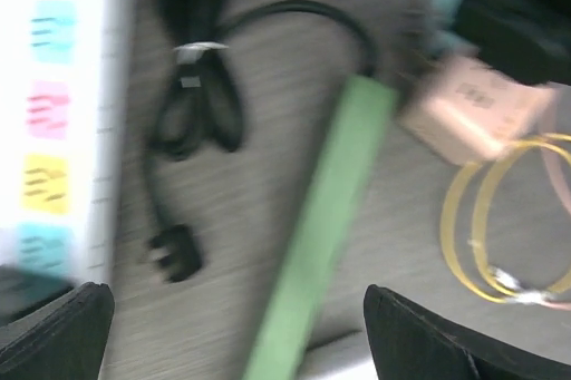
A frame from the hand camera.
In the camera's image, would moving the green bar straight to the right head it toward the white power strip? No.
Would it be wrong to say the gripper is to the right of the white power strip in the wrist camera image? No.
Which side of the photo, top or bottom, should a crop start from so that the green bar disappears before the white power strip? Bottom.
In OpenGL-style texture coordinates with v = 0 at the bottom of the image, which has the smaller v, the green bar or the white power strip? The green bar.
